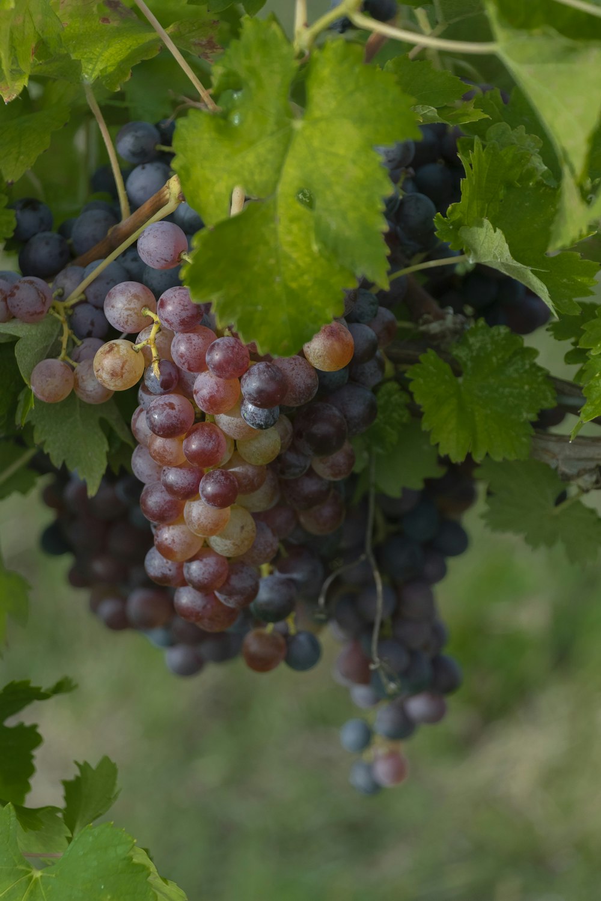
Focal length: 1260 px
[request] Would the green grape leaf at [288, 185] make it through a 50 millimetres-wide passage? Write 1 for yes and 0 for no.
[reply] 0
[request] Who is nearer to the camera, the green grape leaf at [288, 185] or the grape stem at [109, 151]?
[reply] Going with the green grape leaf.
[request] The green grape leaf at [288, 185], length end to end, in millimetres?
[reply] Somewhere around 98 millimetres.
[request] How far are the green grape leaf at [288, 185] and the grape stem at [109, 151] from each other, in millimetres?
[reply] That's roughly 121 millimetres.
[request] how wide would u say the grape stem at [109, 151] is
(Unit: millimetres)
[reply] Somewhere near 3 millimetres.
